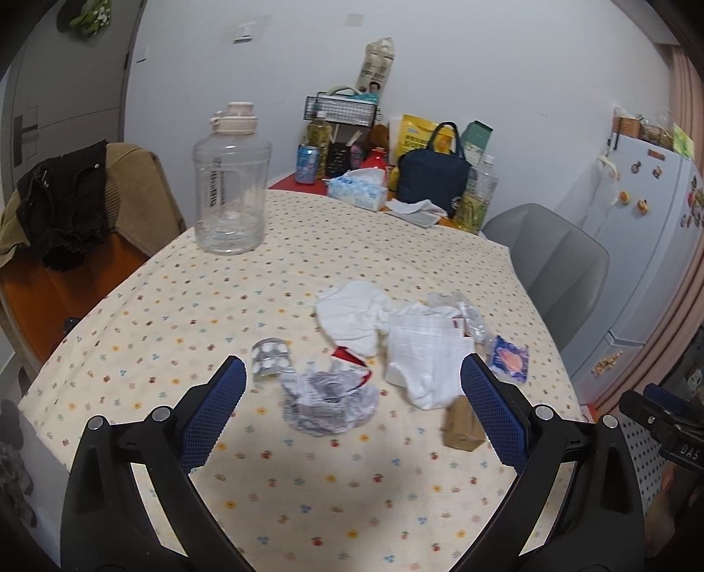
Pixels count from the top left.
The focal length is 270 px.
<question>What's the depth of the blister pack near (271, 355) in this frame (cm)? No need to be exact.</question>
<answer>It's roughly 23 cm from the lens.</answer>
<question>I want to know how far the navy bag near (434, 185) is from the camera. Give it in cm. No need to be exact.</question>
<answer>Approximately 74 cm.</answer>
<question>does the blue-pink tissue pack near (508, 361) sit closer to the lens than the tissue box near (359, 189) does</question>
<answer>yes</answer>
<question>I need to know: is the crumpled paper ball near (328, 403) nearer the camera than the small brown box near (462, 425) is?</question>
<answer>yes</answer>
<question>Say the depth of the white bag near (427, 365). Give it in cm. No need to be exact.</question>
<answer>It's roughly 25 cm from the lens.</answer>
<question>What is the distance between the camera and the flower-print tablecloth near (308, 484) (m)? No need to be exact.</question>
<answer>Approximately 0.16 m.</answer>
